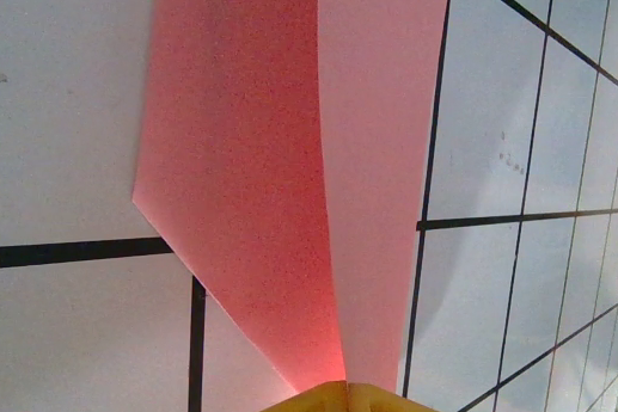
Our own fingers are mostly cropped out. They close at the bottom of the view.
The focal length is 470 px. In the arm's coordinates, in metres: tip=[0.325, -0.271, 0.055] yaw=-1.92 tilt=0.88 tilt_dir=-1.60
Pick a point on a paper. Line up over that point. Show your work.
Paper: at (267, 160)
Where the gripper would land: (212, 342)
Offset right in the picture ≈ 0.018 m
Offset up in the picture ≈ 0.046 m
Picture right, in the arm's axes = (cos(yaw), sin(yaw)) = (cos(-1.92), sin(-1.92)) = (-0.342, -0.940)
Picture up, in the arm's axes = (-sin(yaw), cos(yaw)) = (0.940, -0.342)
Move = offset right × picture right + offset up × picture up = 0.018 × (-0.342, -0.940) + 0.046 × (0.940, -0.342) = (0.037, -0.033) m
Target = tip + move = (0.325, -0.271) + (0.037, -0.033) = (0.362, -0.304) m
Distance to move = √(0.037² + (-0.033)²) = 0.050 m
Lined up before moving (within 0.02 m)? 0.050 ≥ 0.02, so no
